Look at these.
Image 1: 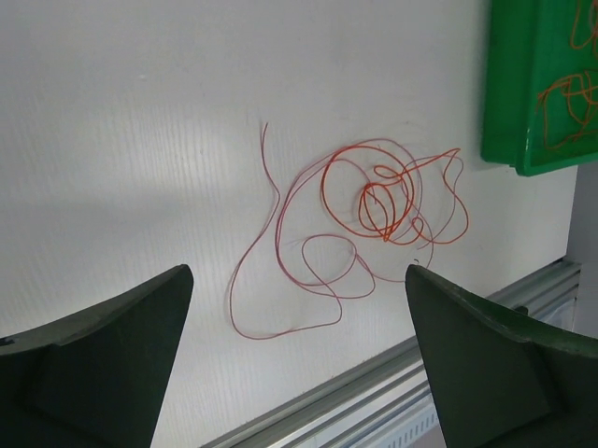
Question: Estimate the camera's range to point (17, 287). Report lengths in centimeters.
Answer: 22.7 cm

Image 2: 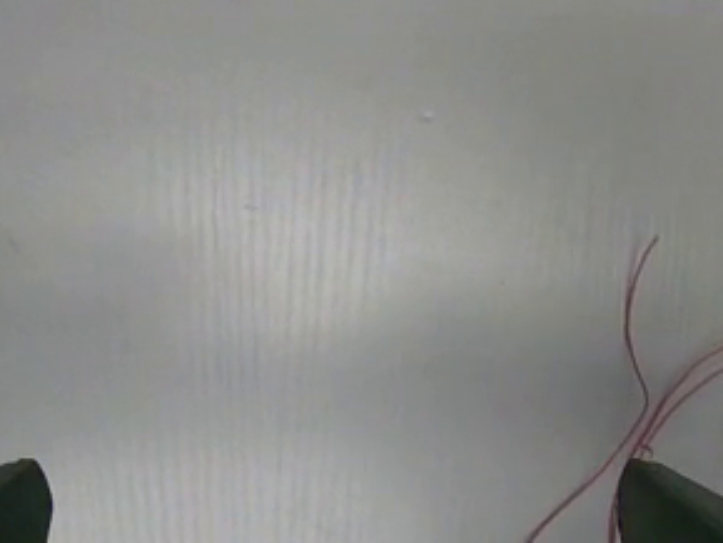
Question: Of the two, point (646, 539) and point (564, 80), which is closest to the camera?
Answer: point (646, 539)

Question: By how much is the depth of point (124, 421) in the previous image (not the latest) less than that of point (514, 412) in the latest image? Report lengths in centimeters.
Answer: 24.4 cm

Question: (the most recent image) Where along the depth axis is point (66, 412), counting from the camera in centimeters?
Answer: 28.2 cm

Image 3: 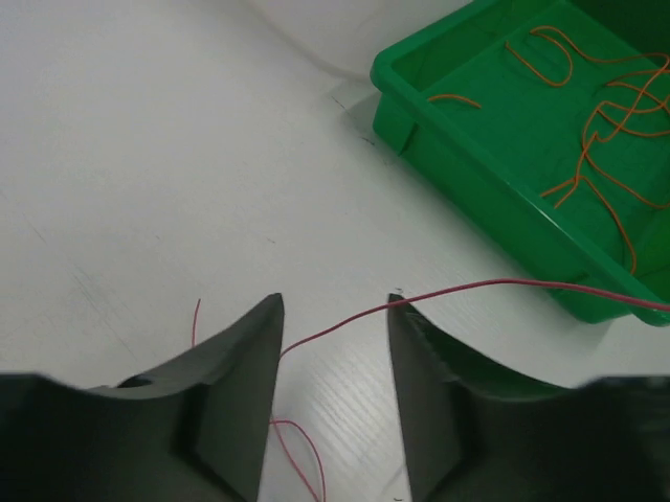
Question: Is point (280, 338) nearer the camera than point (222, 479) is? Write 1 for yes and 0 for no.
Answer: 0

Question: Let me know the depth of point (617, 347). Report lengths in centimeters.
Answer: 28.6 cm

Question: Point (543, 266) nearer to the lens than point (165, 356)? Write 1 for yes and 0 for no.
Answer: 0

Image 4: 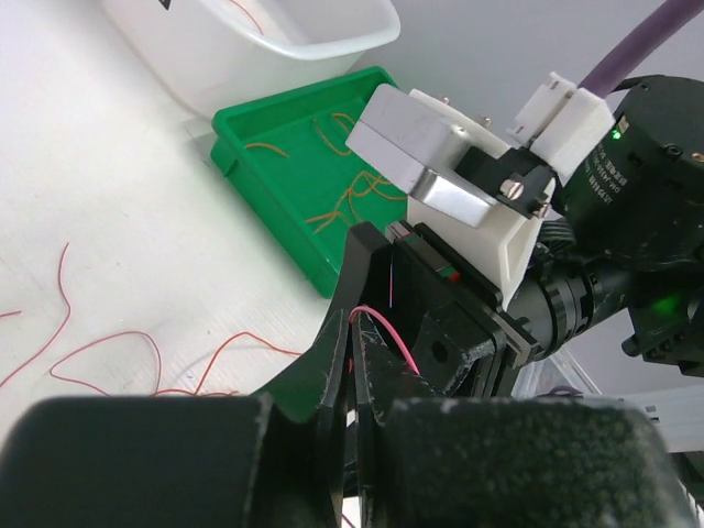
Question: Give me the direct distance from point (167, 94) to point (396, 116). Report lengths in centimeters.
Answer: 46.0 cm

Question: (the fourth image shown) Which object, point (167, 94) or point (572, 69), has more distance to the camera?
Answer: point (572, 69)

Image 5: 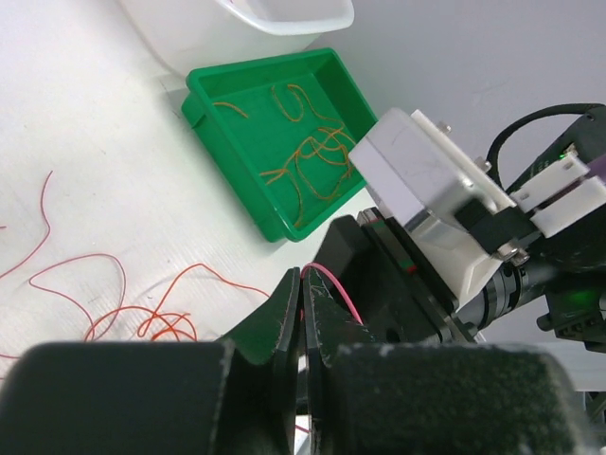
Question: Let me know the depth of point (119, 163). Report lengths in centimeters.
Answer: 41.2 cm

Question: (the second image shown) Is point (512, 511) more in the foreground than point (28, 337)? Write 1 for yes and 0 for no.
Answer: 0

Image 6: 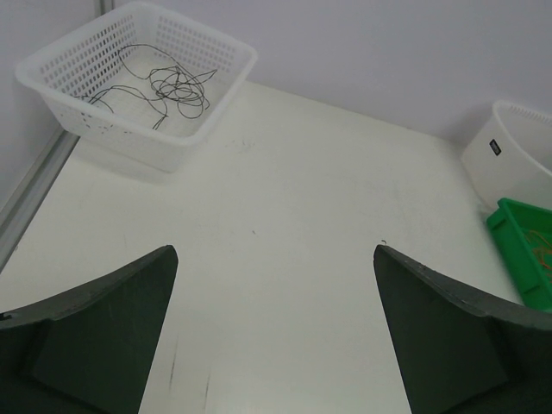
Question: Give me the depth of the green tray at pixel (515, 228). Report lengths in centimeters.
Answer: 66.3 cm

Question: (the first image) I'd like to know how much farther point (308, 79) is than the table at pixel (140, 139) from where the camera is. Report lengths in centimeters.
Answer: 6.1 cm

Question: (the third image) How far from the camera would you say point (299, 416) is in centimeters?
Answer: 22.6 cm

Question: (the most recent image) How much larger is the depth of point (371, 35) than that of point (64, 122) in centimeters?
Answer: 21.2 cm

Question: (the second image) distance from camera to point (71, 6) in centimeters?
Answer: 27.1 cm

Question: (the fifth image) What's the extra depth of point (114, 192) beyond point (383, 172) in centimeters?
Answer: 26.1 cm

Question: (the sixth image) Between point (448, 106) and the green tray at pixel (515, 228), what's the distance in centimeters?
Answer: 35.5 cm

